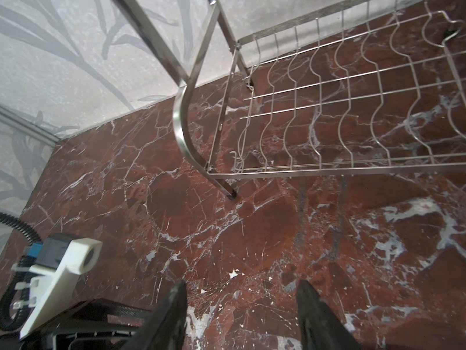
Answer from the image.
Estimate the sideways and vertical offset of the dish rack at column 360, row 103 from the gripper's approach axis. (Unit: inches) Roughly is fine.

right by 7, up by 2

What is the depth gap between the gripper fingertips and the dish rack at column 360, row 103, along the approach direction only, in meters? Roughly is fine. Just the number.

0.25

